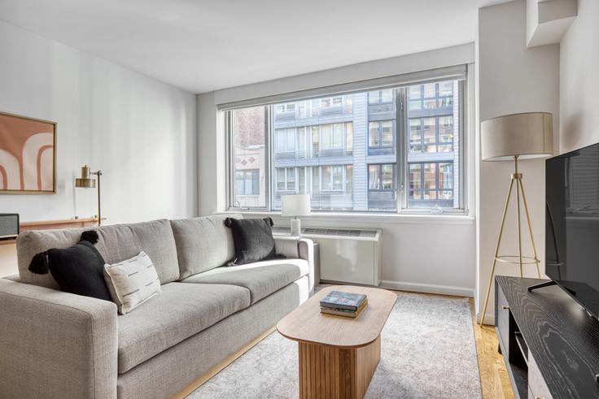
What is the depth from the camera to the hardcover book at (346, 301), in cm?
193.1
